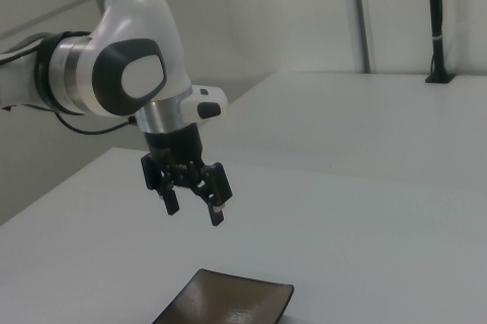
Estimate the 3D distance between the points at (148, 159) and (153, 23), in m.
0.238
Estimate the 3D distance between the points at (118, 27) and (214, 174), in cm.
24.2
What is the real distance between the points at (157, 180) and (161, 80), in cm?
23.8
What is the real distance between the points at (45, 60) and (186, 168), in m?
0.244
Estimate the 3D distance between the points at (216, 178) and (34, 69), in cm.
27.7
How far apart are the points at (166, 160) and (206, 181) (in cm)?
7.8
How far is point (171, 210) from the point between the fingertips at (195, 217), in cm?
4.5
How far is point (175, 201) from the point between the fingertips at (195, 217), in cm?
4.7
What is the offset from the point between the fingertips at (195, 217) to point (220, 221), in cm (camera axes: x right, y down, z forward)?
4.4, 0.6, -3.4
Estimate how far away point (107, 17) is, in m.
0.761
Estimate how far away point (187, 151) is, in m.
0.884
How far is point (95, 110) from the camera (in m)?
0.753
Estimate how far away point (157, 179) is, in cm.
98.6
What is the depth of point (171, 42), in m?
0.809
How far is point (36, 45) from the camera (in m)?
0.772
